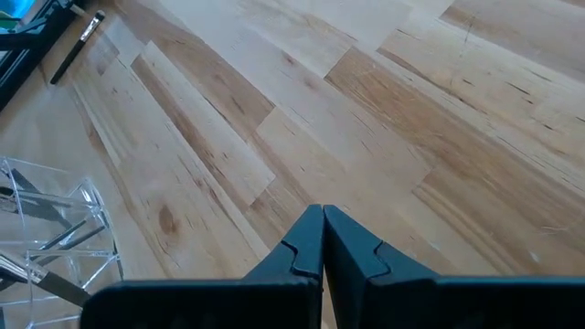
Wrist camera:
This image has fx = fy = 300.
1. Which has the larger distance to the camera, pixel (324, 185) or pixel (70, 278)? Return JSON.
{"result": "pixel (70, 278)"}
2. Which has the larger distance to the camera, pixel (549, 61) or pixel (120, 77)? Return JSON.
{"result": "pixel (120, 77)"}
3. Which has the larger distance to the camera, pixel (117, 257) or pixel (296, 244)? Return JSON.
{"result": "pixel (117, 257)"}
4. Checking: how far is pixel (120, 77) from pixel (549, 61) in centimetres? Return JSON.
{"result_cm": 45.0}
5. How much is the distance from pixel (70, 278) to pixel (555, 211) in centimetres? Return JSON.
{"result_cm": 43.4}
